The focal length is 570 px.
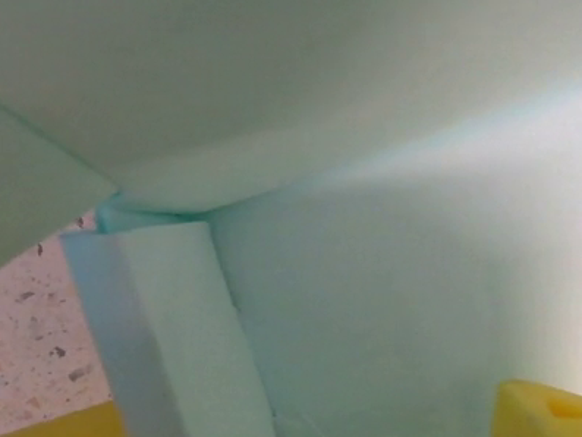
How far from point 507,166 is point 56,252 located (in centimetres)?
9.4

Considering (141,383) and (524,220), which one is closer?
(141,383)

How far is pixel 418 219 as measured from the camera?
111 mm

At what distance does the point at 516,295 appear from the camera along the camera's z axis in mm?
109

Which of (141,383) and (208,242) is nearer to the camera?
(141,383)

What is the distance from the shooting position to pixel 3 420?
4.81 inches

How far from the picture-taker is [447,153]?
0.364 ft

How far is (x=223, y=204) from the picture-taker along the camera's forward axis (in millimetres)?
112

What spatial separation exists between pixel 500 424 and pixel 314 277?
0.143 ft

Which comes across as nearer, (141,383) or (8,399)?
(141,383)

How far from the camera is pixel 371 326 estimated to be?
0.112 meters

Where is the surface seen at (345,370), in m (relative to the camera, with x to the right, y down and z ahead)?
(0.011, 0.030, 0.112)

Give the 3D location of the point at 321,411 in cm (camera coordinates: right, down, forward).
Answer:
(0.6, 3.8, 11.3)

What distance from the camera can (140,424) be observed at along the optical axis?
0.223 ft

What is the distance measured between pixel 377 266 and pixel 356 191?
0.050 feet

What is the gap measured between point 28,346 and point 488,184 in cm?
9.9

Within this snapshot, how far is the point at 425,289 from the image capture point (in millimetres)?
111

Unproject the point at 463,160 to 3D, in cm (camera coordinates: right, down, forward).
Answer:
(3.4, -1.1, 11.0)

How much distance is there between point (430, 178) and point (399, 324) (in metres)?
0.029

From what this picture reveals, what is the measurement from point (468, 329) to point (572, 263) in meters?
0.024

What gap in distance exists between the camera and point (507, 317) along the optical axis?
109mm
